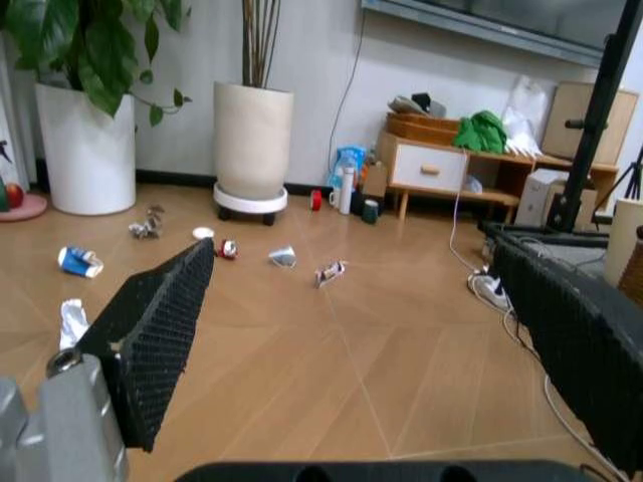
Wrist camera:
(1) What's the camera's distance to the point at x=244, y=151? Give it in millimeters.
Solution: The depth is 1517mm.
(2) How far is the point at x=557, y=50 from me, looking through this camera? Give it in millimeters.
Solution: Roughly 2175mm from the viewpoint.
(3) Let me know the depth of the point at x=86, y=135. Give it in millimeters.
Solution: 1366mm from the camera.
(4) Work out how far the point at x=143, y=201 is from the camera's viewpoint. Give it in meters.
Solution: Estimated at 1.70m.
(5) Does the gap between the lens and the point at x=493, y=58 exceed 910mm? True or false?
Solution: true
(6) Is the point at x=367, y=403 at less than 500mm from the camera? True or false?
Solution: false
